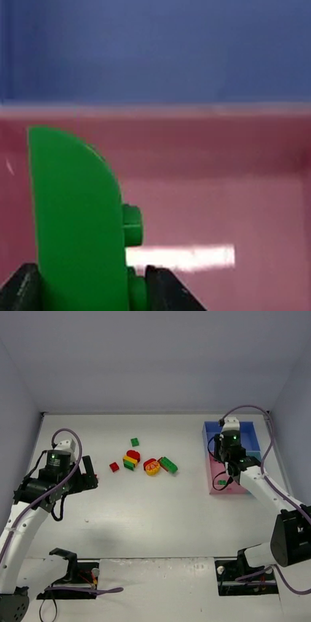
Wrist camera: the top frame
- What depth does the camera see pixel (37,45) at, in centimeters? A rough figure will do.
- 31cm.
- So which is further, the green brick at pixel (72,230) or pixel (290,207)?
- Pixel (290,207).
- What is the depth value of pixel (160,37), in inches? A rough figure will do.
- 13in.
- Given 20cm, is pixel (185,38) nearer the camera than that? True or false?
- False.
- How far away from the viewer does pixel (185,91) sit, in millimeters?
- 315mm.
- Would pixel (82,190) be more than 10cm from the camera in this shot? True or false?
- True.
